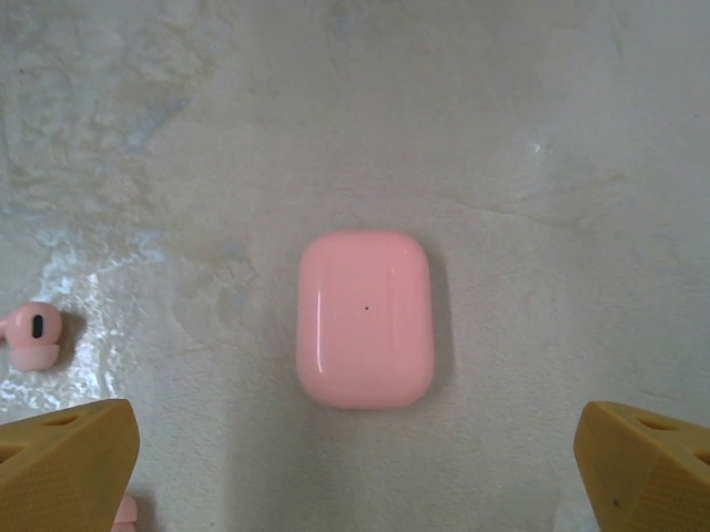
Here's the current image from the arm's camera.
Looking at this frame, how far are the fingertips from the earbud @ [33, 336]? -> That's about 11.4 centimeters.
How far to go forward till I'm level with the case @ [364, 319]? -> That'd be 4.6 centimeters.
